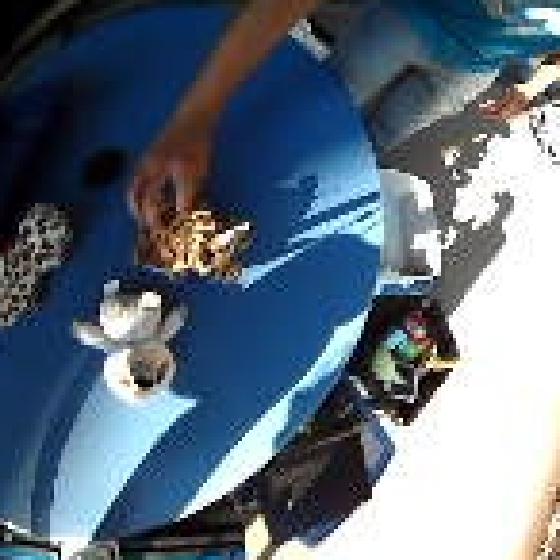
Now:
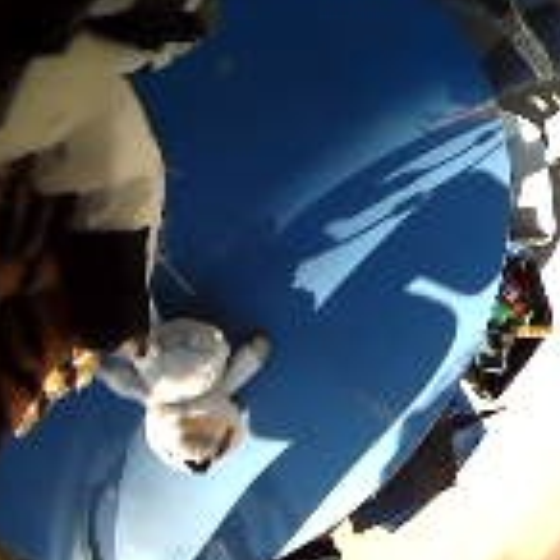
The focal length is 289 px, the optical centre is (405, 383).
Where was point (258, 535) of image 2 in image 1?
[166, 491]
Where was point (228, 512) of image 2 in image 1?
[143, 459]
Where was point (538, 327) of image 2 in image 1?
[446, 359]
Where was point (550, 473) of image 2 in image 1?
[484, 507]
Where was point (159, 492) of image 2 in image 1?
[92, 434]
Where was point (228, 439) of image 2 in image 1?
[151, 375]
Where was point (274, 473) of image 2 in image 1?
[182, 428]
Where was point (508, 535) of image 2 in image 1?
out of view
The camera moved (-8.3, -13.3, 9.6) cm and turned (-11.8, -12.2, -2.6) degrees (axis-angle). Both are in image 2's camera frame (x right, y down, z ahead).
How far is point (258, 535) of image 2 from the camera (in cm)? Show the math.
Match in image 1: (166, 491)
Lens distortion: too large to triangulate
Estimated depth ≈ 31.7 cm
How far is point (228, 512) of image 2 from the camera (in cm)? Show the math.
Match in image 1: (143, 459)
Lens distortion: too large to triangulate
Estimated depth ≈ 29.1 cm
